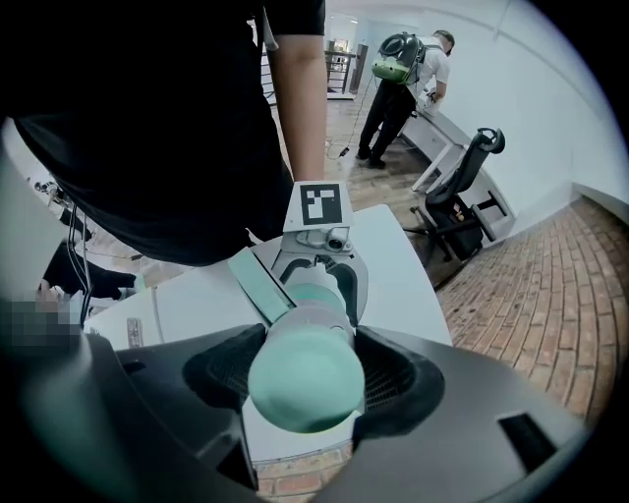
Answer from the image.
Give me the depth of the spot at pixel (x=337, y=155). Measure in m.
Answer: 1.57m
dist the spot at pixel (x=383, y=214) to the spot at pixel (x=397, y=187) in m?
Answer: 1.43m
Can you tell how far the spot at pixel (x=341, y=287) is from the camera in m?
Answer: 0.24m
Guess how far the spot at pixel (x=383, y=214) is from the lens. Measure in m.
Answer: 0.45m
